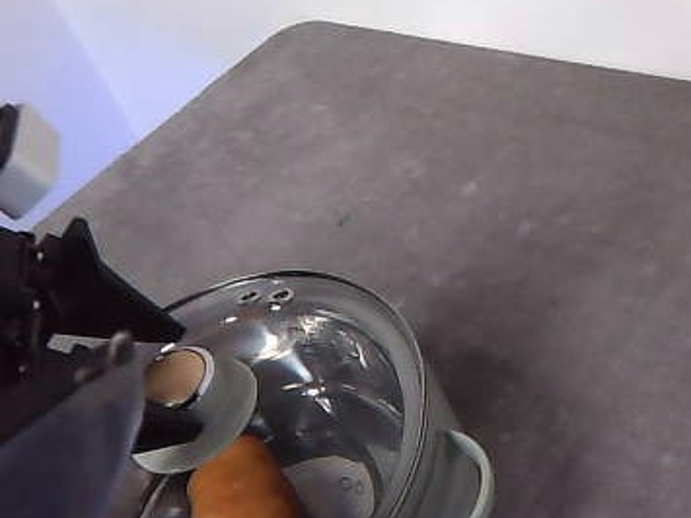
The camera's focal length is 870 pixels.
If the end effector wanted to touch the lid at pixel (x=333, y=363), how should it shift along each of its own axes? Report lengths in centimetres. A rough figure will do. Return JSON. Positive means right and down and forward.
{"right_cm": -7, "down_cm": 23, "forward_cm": 36}
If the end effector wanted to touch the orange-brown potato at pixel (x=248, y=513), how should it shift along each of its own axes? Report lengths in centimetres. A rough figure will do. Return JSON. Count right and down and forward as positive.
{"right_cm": -11, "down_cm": 26, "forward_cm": 26}
